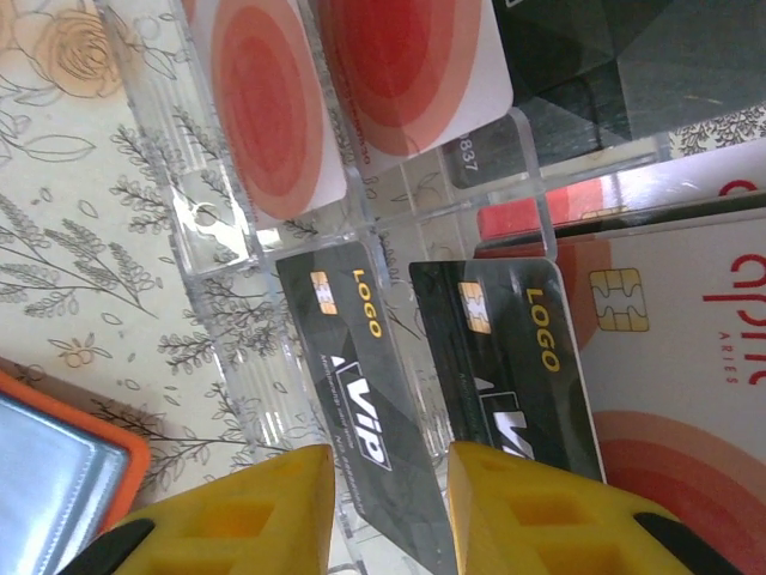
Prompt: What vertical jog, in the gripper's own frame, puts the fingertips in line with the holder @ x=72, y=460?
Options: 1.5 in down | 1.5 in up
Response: 1.5 in down

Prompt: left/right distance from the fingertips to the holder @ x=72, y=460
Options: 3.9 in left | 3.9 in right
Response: 3.9 in left

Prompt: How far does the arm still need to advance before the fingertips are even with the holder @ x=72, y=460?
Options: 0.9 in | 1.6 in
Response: 1.6 in

